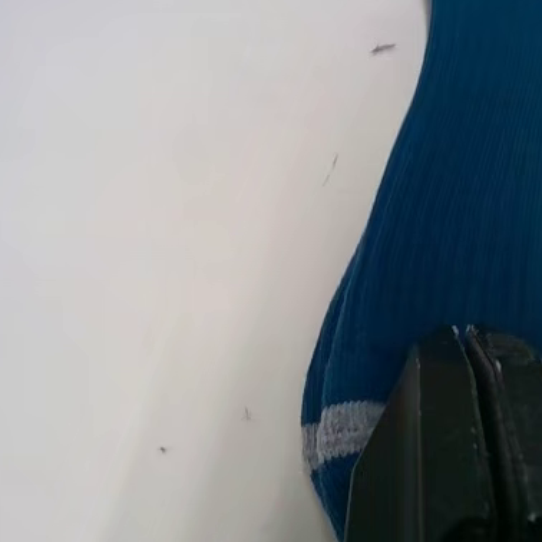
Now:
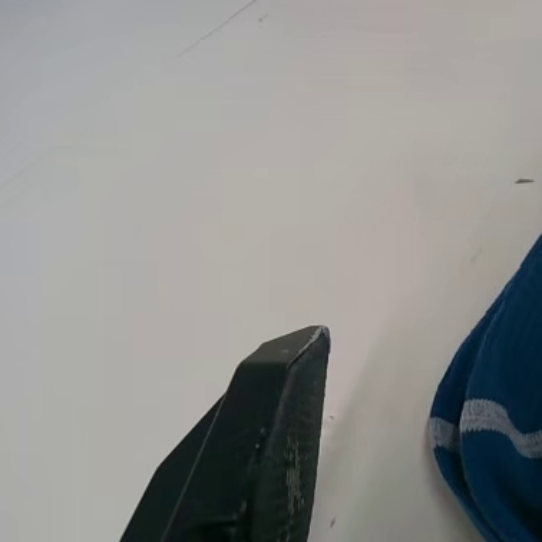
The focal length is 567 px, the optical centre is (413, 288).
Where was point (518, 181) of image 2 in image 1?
[376, 50]
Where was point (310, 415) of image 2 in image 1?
on the gripper
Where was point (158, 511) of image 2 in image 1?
on the gripper
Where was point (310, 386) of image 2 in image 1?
on the gripper
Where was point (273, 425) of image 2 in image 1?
on the gripper
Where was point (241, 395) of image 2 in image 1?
on the gripper
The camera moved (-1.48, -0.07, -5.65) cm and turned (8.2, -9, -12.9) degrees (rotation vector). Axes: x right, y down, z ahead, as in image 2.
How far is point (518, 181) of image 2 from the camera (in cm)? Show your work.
In image 1: (376, 50)
Lens distortion: small
Without the rotation = (376, 50) rotated by (-8.2, 9, 12.9) degrees = (508, 146)
Disparity in y = 146 - 181 = -35 px
Pixels from centre = 146 - 288 = -142 px
Depth = (focal length * move down - pixels from centre * move ahead) / disparity = (567 * (-0.07) - (-142) * (-5.65)) / (-35) = (-39.69 - 802.3) / (-35) = -841.99 / (-35) = 24.1 cm
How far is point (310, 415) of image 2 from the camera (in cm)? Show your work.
In image 1: it moves with the camera, so can't triangulate
Depth ≈ 8.0 cm
